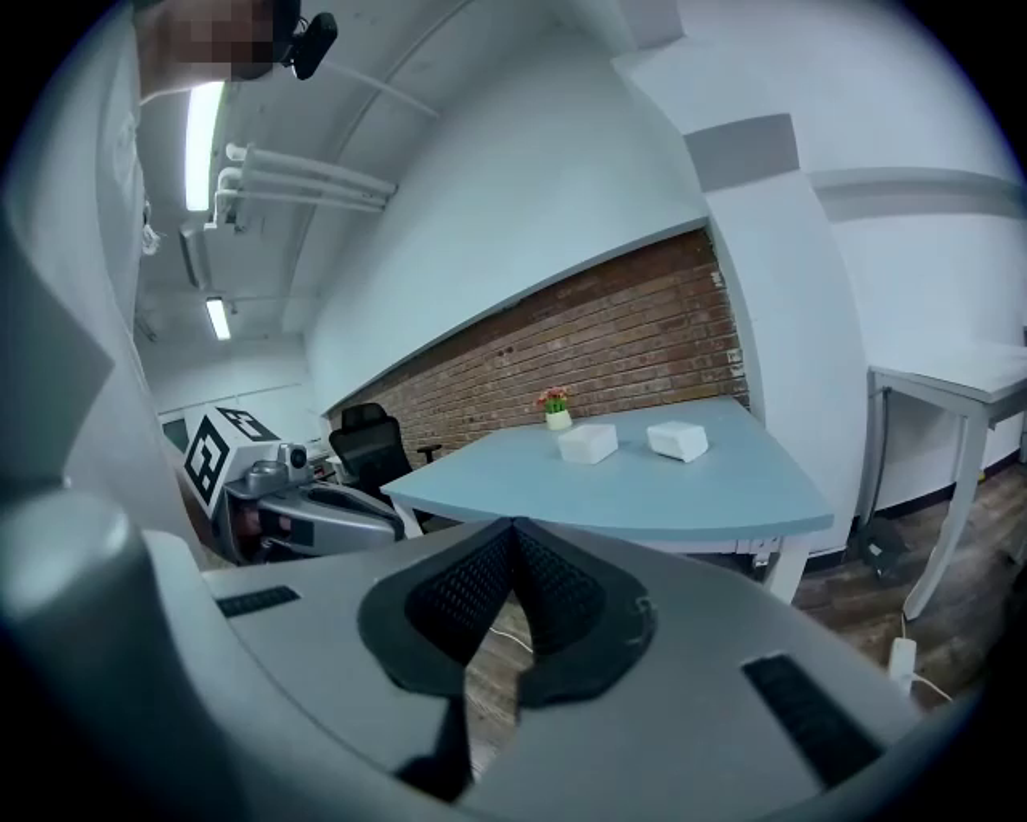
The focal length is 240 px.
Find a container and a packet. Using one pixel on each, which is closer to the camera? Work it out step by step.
Container: pixel (586, 443), depth ≈ 58.5 cm
Packet: pixel (677, 440), depth ≈ 44.4 cm
Depths: 44.4 < 58.5
Answer: packet
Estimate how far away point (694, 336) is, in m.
0.818
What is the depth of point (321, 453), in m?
3.503
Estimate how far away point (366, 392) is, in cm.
255.6
